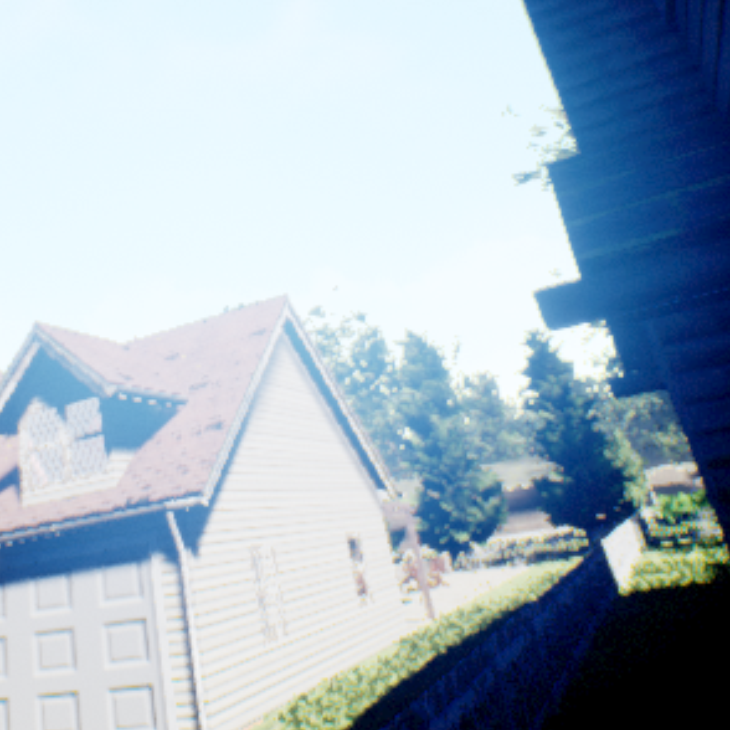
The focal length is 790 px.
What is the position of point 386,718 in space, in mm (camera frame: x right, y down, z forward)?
(103, 4742, 12541)

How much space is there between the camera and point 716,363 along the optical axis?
11.1 ft

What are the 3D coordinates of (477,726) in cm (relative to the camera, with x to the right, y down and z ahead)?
(89, 318, 844)

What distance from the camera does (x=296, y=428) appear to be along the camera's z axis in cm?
1880

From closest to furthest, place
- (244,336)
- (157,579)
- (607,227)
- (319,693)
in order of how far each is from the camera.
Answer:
(607,227) < (157,579) < (319,693) < (244,336)

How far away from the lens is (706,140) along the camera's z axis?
376 cm

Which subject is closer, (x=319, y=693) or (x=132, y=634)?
(x=132, y=634)

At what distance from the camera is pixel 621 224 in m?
3.33

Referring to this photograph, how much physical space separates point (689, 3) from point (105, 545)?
12668 mm

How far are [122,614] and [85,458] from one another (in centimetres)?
1044

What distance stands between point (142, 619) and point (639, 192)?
1205 cm

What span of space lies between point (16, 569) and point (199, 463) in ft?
13.4

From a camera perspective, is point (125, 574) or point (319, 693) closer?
point (125, 574)

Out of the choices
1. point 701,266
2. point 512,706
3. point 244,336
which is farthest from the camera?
point 244,336

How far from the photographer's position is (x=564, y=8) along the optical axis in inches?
166

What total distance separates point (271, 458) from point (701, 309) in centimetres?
1425

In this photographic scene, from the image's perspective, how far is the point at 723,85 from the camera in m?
3.62

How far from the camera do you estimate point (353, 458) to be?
72.1 ft

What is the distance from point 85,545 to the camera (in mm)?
13941

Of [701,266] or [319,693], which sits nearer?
[701,266]

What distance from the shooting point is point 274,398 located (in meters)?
18.0

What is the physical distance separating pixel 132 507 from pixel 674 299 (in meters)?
11.9

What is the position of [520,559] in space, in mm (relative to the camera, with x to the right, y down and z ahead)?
(7580, 9750, 47761)
